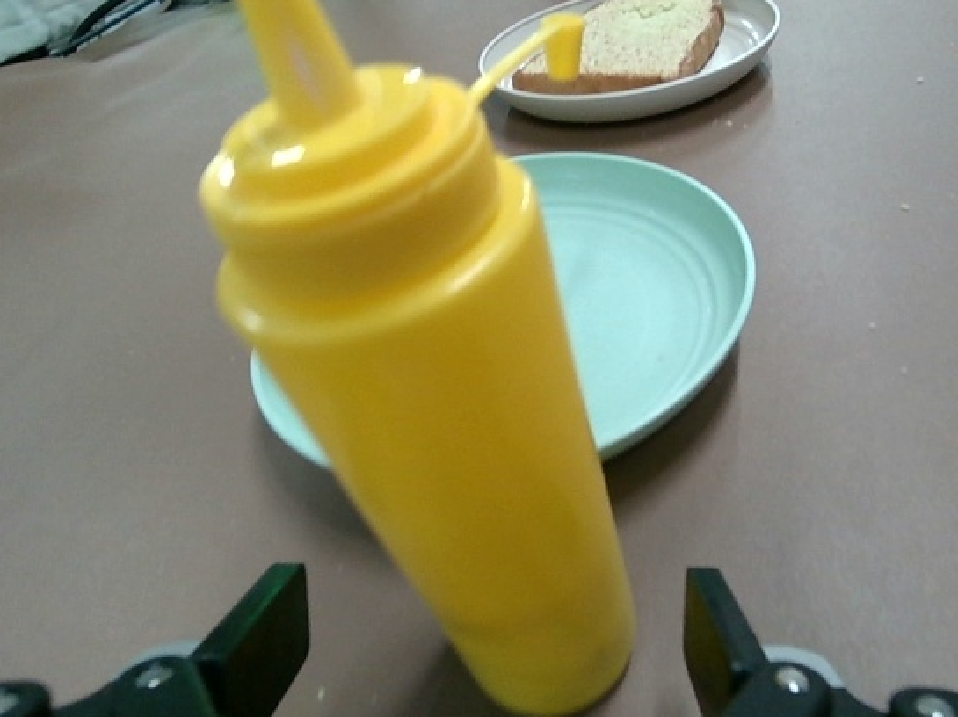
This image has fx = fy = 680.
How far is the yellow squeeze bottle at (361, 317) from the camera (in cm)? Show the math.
True span: about 4.4 cm
Edges: (235, 328), (559, 300)
Span in the image = sqrt((559 - 235)^2 + (328 - 300)^2) = 325 px
Distance = focal length * true span / span in the image = 680 * 4.4 / 325 = 9.2 cm
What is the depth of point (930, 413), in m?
0.22
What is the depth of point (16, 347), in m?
0.35
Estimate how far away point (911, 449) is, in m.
0.21
